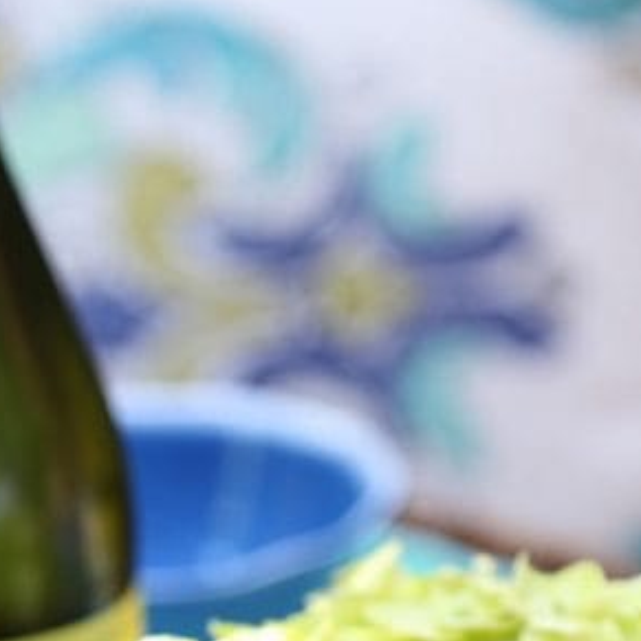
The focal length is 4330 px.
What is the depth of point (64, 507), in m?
1.11
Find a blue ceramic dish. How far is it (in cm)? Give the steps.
Location: (250, 498)
Edges: (137, 514), (404, 474)
Size in pixels = √((404 − 137)² + (514 − 474)²) = 270 px
True size ≈ 7.8 cm
Distance from the camera = focal length × true size ÷ size in pixels = 4330 × 7.8 ÷ 270 = 125.1 cm
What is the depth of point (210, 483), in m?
1.27
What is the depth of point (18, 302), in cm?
110.0
